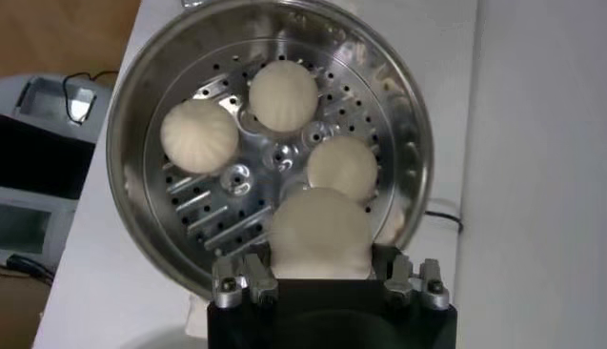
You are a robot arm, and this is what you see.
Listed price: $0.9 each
Q: I'm wondering how far the spot at column 401, row 225 is from the tray near column 203, row 205. [cm]
A: about 20.4 cm
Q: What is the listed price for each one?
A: $0.9 each
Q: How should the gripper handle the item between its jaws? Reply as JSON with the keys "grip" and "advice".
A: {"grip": "gentle", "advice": "Close the jaws slowly and squeeze lightly so the soft bun is not crushed or torn."}
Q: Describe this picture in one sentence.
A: Seen from above, a round metal steamer with holes in its base sits on a white surface and holds pale buns, one of them between the jaws of a black gripper.
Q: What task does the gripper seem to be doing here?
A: It seems to be putting steamed buns into a metal steamer or taking them out.
